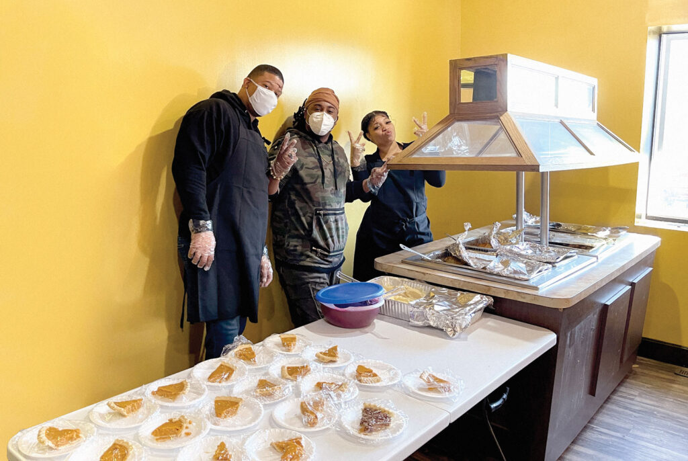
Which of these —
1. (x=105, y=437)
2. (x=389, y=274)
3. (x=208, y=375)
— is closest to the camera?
(x=105, y=437)

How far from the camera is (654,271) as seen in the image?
3.17 meters

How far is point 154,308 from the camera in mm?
2146

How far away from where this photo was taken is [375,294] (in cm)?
178

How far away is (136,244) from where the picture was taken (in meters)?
2.05

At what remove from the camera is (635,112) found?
10.2ft

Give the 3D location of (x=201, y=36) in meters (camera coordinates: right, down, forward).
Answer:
(-0.62, -0.84, 2.16)

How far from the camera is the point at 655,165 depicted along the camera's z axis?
3.24 meters

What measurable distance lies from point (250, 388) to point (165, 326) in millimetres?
1010

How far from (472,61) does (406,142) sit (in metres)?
1.33

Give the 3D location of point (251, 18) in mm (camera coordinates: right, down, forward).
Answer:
(-438, -1004, 2357)

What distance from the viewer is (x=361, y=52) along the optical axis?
303 centimetres

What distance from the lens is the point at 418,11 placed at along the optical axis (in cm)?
341

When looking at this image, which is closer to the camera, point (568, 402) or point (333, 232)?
point (568, 402)

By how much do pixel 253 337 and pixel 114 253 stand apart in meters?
0.90

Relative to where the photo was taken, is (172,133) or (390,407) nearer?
(390,407)

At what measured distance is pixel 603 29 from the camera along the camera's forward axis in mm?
3150

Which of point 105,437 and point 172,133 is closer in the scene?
point 105,437

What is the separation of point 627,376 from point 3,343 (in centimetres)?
318

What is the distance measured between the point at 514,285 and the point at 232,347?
1072 millimetres

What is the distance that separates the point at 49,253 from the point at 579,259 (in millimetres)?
2207

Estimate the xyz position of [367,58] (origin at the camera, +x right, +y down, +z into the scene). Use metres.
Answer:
(0.14, -1.06, 3.07)

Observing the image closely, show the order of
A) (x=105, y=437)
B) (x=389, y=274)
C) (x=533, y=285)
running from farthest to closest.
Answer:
(x=389, y=274), (x=533, y=285), (x=105, y=437)
